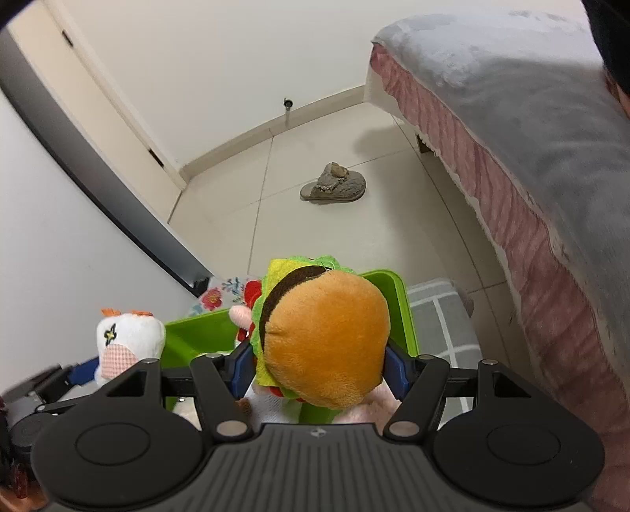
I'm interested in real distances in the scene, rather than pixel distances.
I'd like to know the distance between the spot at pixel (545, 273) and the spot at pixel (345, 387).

271 millimeters

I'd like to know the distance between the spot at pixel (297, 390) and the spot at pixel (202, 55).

1497 millimeters

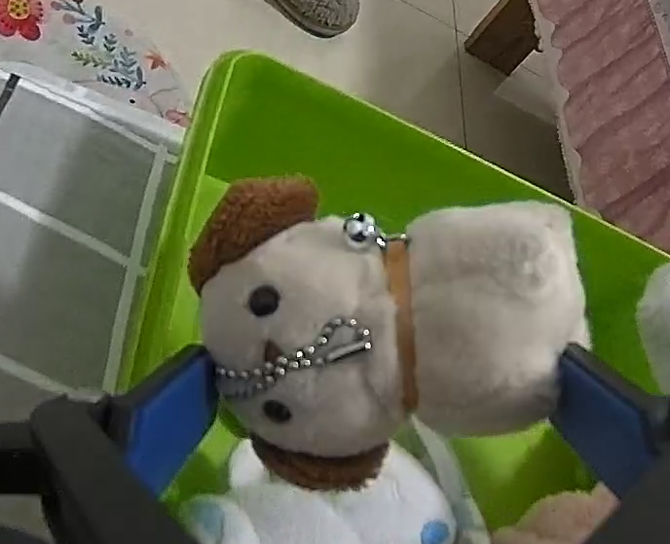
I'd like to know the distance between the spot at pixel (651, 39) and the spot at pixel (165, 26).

532 millimeters

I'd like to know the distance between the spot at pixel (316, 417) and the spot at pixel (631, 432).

56 millimeters

